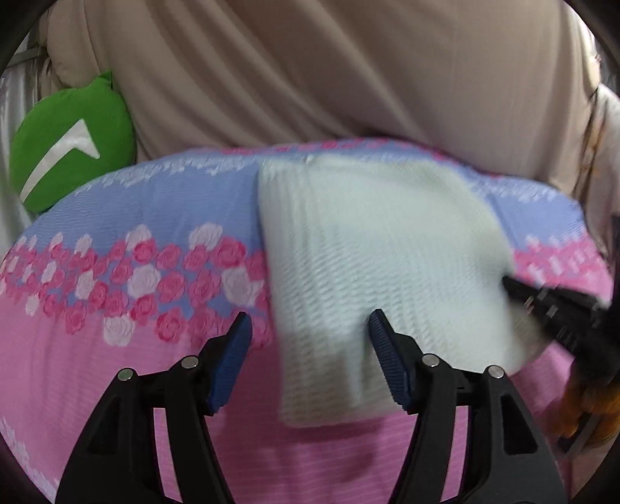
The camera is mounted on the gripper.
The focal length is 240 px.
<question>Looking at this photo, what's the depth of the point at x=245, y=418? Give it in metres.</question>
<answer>Roughly 0.125 metres.</answer>
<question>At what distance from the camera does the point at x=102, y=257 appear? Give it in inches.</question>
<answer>About 7.8 inches.</answer>
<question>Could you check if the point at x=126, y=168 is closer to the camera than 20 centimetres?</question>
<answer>no</answer>
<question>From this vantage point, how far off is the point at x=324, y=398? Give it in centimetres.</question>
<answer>I'd estimate 10.6 centimetres.</answer>
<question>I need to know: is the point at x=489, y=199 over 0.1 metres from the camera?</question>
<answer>yes</answer>
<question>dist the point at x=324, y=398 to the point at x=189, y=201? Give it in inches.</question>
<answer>The distance is about 9.7 inches.</answer>
